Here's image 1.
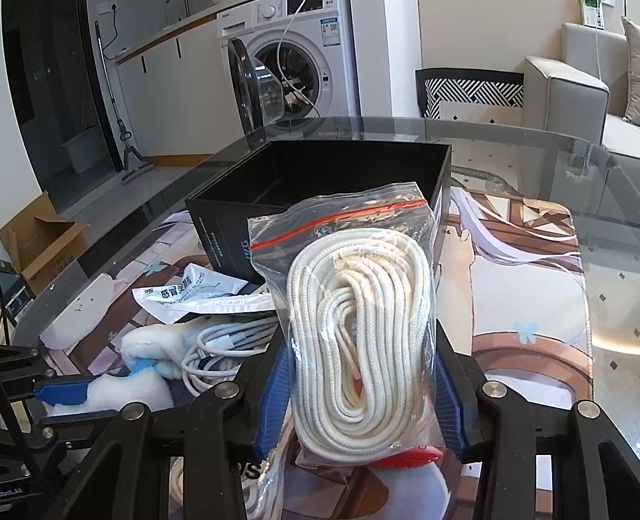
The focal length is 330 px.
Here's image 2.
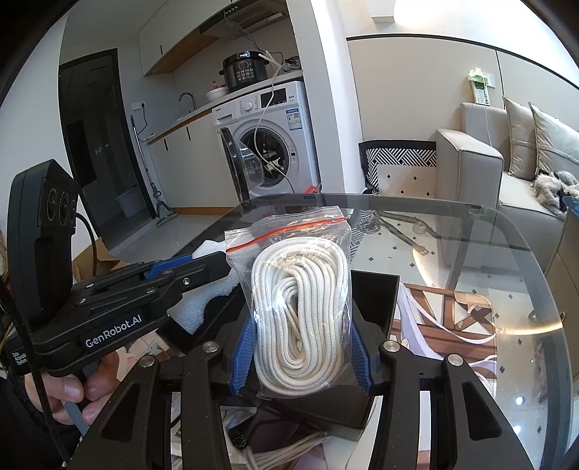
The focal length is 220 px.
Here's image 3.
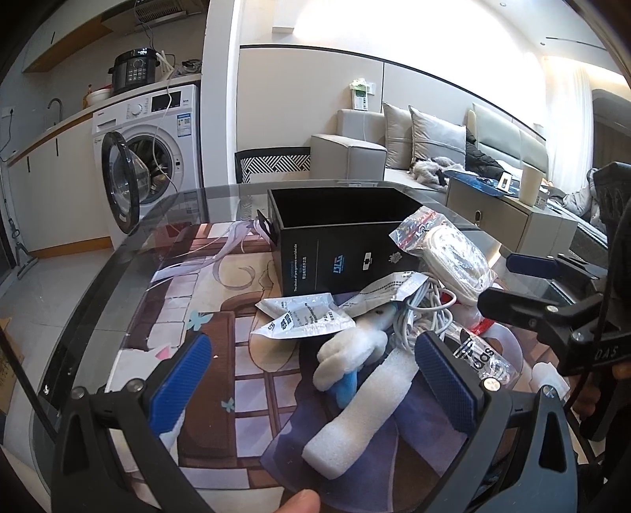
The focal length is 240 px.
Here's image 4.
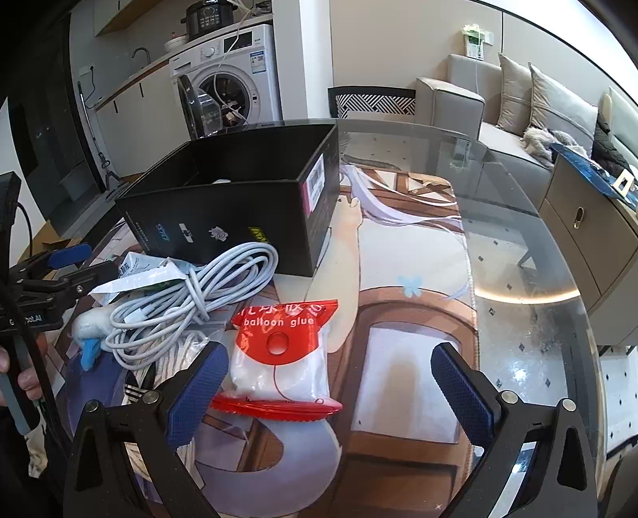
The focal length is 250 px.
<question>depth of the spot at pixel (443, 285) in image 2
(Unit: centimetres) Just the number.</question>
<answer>23.8</answer>
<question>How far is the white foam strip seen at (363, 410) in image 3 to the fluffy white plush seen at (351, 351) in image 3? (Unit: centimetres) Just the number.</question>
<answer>3.5</answer>
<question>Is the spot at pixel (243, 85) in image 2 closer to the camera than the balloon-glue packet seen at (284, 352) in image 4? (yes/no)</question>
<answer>no</answer>
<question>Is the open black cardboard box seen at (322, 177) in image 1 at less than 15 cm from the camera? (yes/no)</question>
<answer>no</answer>
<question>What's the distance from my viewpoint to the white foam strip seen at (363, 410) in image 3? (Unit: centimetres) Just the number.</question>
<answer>10.6</answer>
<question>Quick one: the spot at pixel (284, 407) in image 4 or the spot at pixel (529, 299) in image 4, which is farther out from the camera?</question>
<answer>spot at pixel (529, 299) in image 4</answer>
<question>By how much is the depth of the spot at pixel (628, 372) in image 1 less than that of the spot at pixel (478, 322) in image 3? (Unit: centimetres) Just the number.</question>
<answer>5.3</answer>
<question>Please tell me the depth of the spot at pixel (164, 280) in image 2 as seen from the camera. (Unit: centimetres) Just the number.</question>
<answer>10.7</answer>
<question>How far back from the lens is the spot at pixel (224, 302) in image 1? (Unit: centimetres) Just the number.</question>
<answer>16.5</answer>
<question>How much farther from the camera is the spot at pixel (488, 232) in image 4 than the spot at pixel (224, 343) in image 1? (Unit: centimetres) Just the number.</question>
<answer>2.8</answer>
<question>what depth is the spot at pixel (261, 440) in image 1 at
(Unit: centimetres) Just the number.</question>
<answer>6.9</answer>
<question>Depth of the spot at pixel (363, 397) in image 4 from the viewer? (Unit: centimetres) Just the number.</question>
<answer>11.1</answer>
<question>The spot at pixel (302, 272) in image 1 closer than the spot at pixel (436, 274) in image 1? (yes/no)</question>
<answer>yes</answer>
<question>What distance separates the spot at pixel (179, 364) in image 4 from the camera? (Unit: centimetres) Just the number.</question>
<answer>10.7</answer>
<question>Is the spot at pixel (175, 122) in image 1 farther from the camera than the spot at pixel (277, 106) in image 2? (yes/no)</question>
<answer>yes</answer>
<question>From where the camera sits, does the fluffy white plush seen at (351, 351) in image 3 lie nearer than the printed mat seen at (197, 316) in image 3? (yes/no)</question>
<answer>yes</answer>
